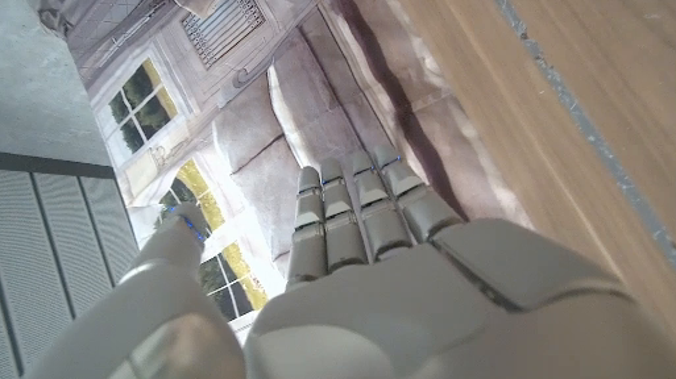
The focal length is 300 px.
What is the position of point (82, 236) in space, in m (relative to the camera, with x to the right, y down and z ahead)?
(-1.183, 0.199, 1.288)

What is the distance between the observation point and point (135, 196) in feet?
2.453

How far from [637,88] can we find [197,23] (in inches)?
31.89

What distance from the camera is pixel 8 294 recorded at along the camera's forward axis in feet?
3.213

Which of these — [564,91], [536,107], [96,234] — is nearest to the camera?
[564,91]

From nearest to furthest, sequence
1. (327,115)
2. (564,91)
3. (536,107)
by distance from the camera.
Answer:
(564,91)
(536,107)
(327,115)

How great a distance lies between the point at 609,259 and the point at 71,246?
173.2cm

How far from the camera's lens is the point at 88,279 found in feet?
4.034

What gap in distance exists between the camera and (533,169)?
0.405 meters

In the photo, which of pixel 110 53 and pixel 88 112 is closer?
pixel 110 53

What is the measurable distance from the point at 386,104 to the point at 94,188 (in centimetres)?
163.1

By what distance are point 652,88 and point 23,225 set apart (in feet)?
5.692

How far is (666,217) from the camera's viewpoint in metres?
0.239

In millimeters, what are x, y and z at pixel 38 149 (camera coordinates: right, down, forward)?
(-1350, -167, 1255)

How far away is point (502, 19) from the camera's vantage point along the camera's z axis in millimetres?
307

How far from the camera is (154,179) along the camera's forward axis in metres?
0.685

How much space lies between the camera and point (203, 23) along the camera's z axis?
715mm

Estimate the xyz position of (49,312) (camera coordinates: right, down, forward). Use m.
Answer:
(-1.114, 0.437, 1.060)

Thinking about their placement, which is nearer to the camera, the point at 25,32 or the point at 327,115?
the point at 327,115

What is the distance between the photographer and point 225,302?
0.676m

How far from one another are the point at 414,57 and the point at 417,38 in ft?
0.104

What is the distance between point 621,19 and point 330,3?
500mm
